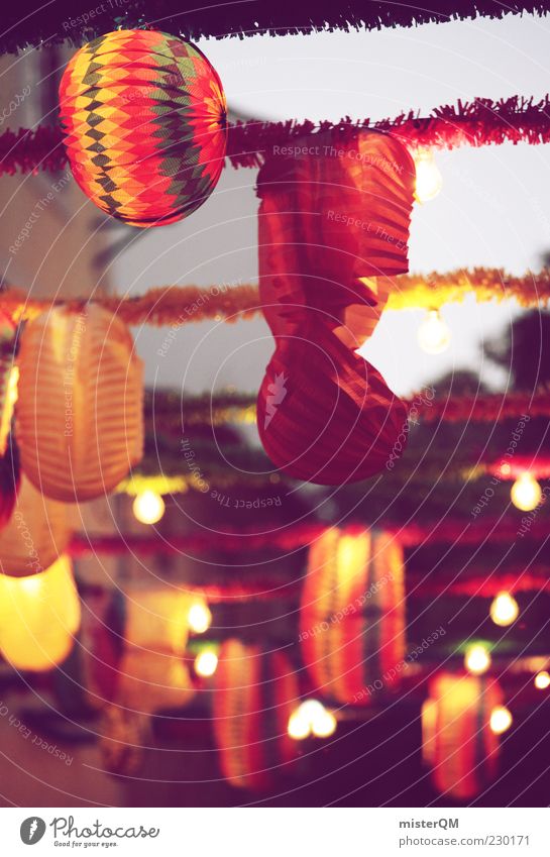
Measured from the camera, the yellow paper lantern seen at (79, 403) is 1.75 m away.
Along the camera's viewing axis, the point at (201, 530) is 1.74 m out.
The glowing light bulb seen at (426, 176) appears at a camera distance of 1.70 m.
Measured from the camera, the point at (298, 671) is 1.75 m away.
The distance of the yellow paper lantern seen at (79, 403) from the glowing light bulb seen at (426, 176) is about 0.61 m.
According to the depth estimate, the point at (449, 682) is 1.74 m from the camera.
